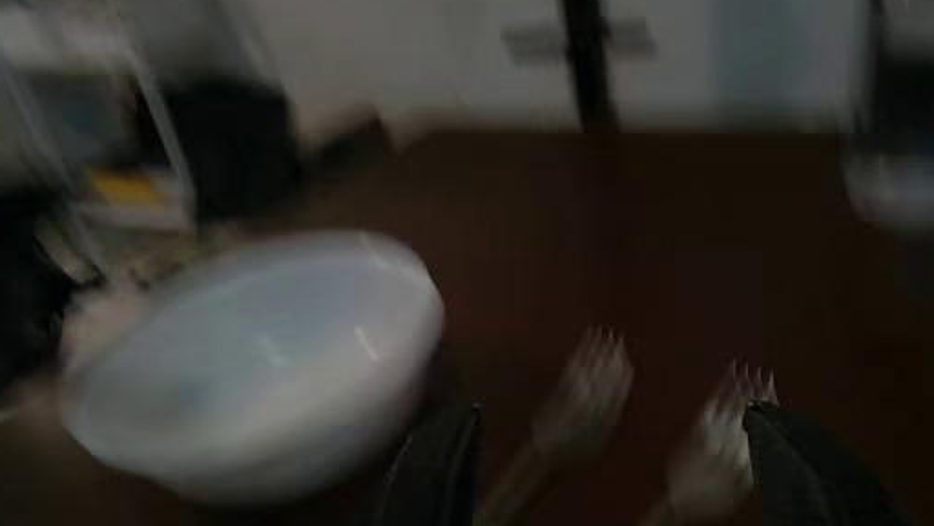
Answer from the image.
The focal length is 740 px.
How much is the width of the bowl at (270, 366)? Tell me briefly.
Looks like 5.6 inches.
